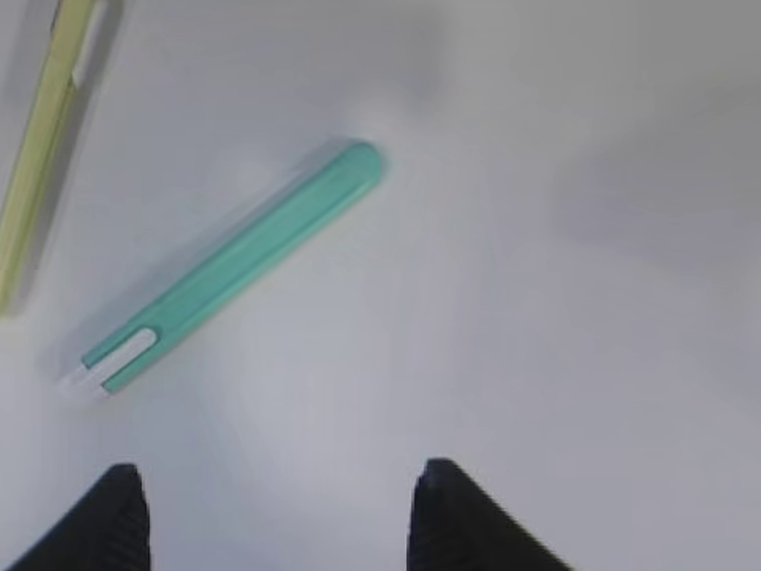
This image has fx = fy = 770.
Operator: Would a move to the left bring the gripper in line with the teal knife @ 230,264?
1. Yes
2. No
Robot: 1
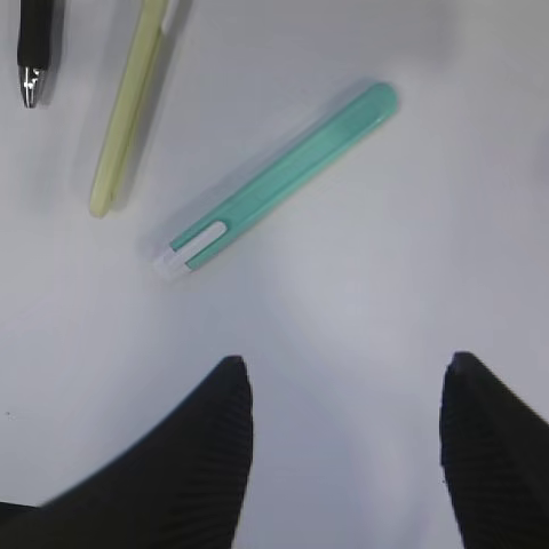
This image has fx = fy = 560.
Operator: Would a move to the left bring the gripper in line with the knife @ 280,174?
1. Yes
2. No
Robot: 1
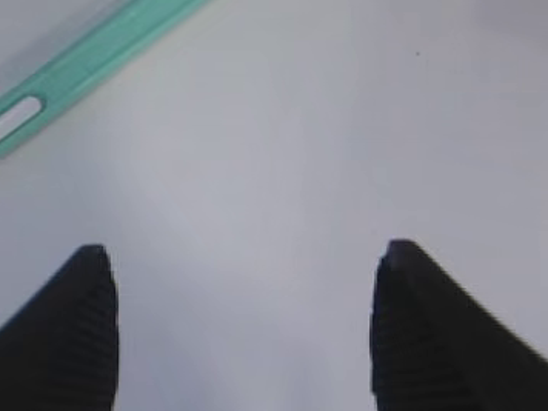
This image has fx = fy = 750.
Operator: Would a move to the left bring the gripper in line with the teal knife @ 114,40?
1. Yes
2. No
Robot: 1
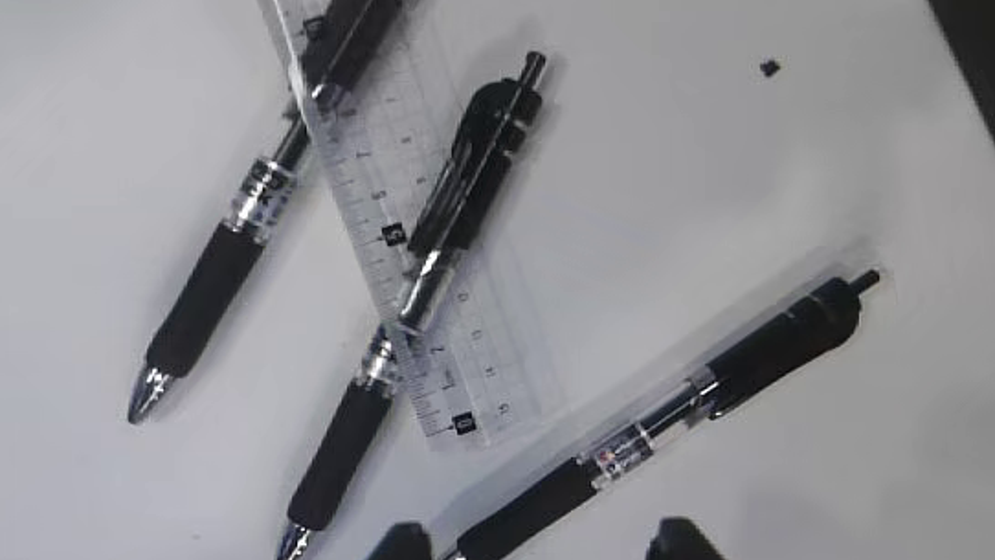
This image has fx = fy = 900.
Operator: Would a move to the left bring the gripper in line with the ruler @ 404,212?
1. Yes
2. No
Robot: 1
